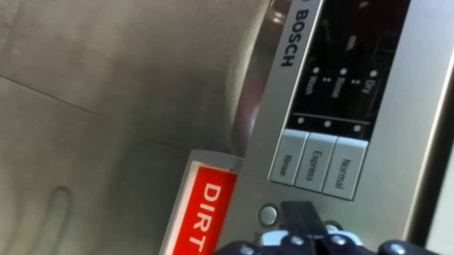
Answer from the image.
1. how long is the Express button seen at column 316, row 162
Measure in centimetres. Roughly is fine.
Approx. 3 centimetres.
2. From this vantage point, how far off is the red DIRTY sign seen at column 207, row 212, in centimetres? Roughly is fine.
Approx. 23 centimetres.
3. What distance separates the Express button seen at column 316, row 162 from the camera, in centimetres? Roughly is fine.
Approx. 18 centimetres.
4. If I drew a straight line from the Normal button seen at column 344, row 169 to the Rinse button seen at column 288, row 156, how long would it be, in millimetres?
Approx. 31 millimetres.
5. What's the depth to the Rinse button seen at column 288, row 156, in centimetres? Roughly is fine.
Approx. 19 centimetres.
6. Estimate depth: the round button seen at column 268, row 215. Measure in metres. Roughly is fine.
Approx. 0.19 metres.
